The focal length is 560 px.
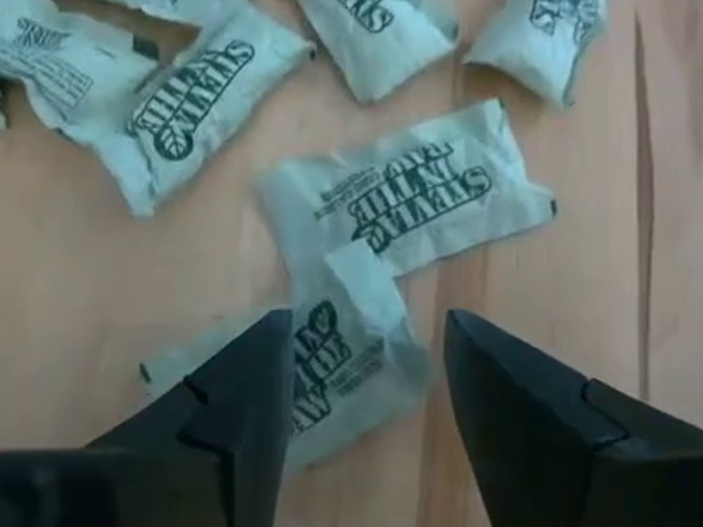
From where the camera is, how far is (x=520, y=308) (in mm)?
119

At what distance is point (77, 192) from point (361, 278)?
6.7 centimetres

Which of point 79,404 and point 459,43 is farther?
point 459,43

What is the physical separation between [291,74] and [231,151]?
2.4 centimetres

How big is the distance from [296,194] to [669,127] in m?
0.088

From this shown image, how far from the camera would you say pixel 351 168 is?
121mm

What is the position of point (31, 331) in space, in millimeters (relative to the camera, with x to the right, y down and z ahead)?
(-67, 14, 114)

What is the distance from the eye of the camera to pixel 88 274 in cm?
11.7

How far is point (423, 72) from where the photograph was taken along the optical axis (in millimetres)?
131

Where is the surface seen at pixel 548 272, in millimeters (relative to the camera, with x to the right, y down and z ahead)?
(42, 2, 121)

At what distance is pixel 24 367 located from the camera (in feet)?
0.368

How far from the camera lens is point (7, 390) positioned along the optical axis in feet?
0.364

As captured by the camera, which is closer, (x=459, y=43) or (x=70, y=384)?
(x=70, y=384)

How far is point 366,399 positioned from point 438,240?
3.6 cm

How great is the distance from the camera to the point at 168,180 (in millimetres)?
114

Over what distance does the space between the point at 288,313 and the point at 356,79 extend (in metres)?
0.057

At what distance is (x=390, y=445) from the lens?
0.112m

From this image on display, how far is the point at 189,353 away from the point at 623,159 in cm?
10.5

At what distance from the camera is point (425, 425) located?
4.45 inches

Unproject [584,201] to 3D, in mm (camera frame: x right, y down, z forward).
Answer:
(52, -14, 125)
